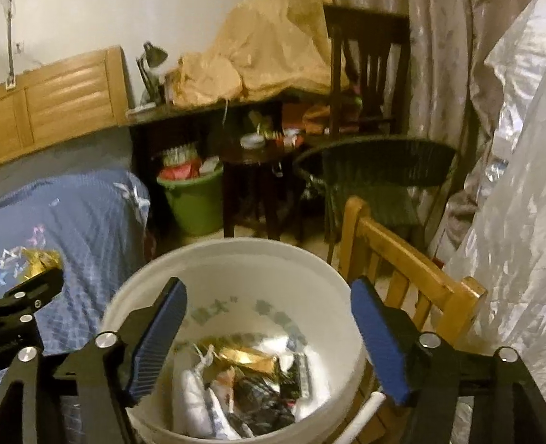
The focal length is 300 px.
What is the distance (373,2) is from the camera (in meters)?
1.04

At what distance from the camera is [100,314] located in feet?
0.96

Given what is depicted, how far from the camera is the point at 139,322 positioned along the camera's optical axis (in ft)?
0.28

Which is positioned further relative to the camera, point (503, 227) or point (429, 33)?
point (429, 33)

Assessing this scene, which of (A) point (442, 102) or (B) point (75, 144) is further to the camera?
(B) point (75, 144)

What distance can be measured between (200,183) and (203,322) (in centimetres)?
94.6

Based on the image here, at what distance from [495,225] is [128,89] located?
6.562 ft

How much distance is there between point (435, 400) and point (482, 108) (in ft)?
3.35

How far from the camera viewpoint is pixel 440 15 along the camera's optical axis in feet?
2.19

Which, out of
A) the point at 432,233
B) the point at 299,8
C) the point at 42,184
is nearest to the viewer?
the point at 42,184

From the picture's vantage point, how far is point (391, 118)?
44.39 inches

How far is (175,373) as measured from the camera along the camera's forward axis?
32.2 cm

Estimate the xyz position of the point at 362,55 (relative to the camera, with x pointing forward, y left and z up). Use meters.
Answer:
(0.905, -0.327, 0.596)

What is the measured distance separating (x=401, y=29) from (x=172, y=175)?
3.748 feet

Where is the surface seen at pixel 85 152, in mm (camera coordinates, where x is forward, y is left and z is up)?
(1171, 898, 320)

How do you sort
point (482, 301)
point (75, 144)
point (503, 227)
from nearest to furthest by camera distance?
point (482, 301), point (503, 227), point (75, 144)

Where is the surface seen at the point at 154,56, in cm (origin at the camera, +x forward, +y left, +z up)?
(130.5, 64.3, 88.5)

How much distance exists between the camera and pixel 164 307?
95mm

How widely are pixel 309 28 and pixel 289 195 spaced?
835 millimetres

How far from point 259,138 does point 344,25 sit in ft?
1.74

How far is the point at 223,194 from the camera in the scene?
129.2 centimetres

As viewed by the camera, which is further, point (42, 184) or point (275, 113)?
point (275, 113)

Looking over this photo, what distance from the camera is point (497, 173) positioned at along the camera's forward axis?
497 millimetres
